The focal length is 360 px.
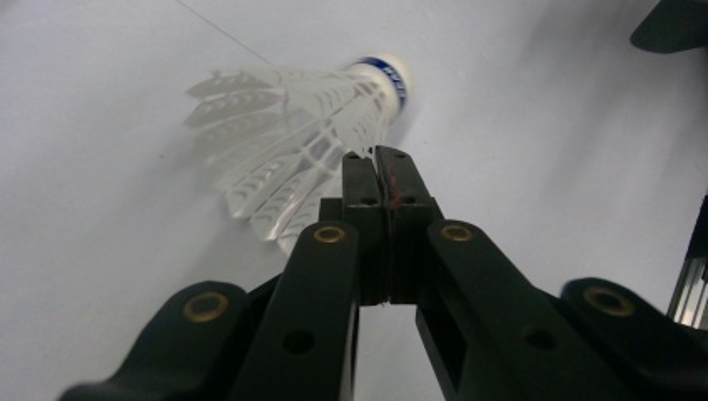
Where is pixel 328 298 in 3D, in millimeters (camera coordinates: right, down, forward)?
(-4, 16, 61)

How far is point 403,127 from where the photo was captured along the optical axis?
0.157m

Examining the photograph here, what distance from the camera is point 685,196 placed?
188 millimetres

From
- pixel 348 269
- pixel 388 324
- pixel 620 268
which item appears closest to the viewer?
pixel 348 269

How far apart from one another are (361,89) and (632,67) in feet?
0.521

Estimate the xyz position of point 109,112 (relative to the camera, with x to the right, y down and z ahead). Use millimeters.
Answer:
(-88, -32, 130)

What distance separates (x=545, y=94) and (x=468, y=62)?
43mm

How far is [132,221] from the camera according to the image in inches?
4.96

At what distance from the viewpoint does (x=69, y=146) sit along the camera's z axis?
0.410 feet

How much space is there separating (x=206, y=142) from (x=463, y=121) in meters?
0.110

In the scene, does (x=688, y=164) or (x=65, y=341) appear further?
(x=688, y=164)

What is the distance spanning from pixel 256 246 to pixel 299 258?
0.067 meters

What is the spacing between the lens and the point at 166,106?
0.135m

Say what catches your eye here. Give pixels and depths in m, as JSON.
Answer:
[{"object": "shuttlecock", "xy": [284, 126], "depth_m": 0.131}]

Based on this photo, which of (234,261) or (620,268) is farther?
(620,268)

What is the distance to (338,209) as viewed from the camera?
0.095 m

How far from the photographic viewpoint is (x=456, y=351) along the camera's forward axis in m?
0.070

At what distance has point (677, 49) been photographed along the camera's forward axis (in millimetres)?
115
